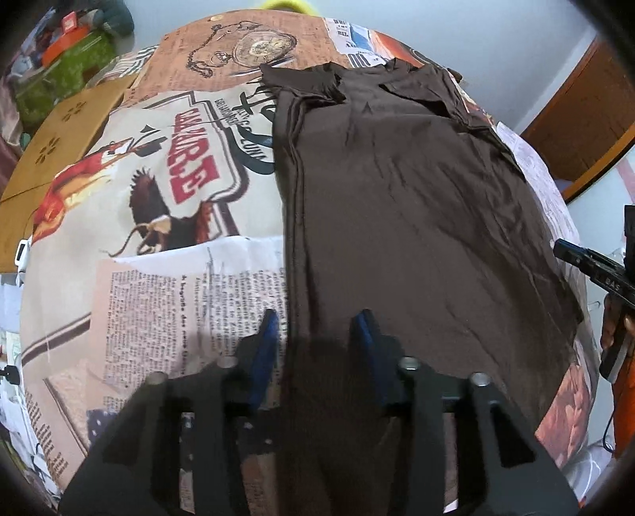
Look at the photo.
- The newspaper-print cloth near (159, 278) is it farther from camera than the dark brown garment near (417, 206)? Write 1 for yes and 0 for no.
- 0
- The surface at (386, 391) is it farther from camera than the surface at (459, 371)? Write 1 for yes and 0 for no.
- 0
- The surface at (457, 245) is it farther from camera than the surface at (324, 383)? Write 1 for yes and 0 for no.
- 1
